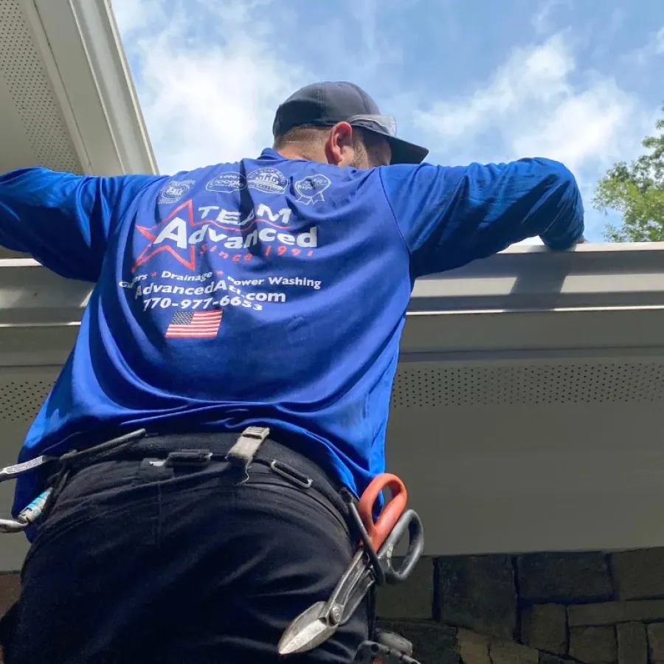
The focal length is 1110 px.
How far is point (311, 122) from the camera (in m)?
2.162
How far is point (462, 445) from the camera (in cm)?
245.7
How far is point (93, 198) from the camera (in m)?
1.904
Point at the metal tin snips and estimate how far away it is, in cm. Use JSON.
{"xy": [362, 564], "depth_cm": 146.6}
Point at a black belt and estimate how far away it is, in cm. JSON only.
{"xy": [262, 455], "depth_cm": 144.2}
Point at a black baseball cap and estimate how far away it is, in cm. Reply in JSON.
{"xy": [340, 111], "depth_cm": 216.1}
